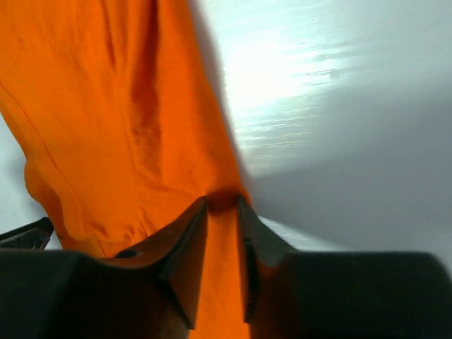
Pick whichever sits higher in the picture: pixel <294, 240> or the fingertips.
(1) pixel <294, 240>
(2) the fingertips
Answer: (2) the fingertips
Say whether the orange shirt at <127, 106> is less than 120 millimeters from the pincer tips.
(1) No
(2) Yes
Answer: (2) Yes
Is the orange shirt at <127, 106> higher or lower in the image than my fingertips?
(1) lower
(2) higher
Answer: (2) higher
